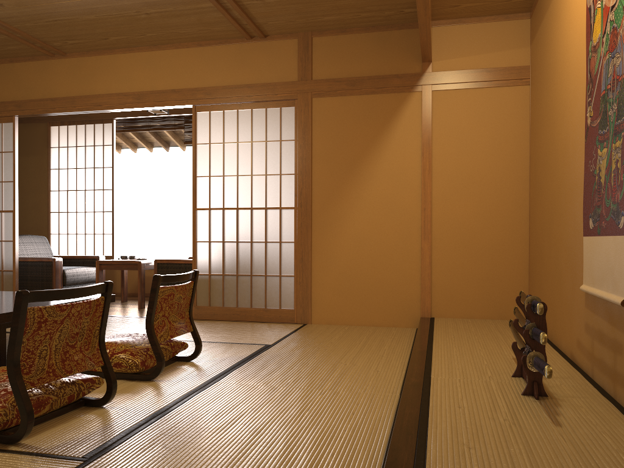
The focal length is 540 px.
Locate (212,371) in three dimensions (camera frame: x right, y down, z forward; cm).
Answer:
(-54, 70, 297)

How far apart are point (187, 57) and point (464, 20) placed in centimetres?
240

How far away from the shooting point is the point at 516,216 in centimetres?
425

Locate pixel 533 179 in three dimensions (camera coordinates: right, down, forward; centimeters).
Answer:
(166, -49, 406)

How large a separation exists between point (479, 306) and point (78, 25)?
402 centimetres

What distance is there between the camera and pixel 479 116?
431cm

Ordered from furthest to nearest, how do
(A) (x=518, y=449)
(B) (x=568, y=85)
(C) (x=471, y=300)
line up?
(C) (x=471, y=300), (B) (x=568, y=85), (A) (x=518, y=449)

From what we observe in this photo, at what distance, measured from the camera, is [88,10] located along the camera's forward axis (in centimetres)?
420

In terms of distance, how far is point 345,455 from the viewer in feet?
5.96

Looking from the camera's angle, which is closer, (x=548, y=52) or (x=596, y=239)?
(x=596, y=239)

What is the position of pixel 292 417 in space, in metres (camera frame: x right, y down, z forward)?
(-0.08, 0.70, 2.20)

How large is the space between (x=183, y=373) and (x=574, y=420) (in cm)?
191

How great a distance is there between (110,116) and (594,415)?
21.5 feet

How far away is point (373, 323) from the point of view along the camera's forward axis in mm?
4517

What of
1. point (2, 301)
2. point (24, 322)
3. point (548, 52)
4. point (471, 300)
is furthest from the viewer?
point (471, 300)

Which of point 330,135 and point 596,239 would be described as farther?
point 330,135

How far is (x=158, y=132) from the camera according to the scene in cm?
825

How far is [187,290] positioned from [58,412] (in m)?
1.03

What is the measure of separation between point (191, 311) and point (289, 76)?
7.92ft

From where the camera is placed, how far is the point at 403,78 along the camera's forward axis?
4425 mm

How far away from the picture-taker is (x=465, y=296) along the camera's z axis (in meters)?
4.35

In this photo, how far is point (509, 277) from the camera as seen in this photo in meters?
4.27

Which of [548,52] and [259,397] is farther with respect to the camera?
[548,52]
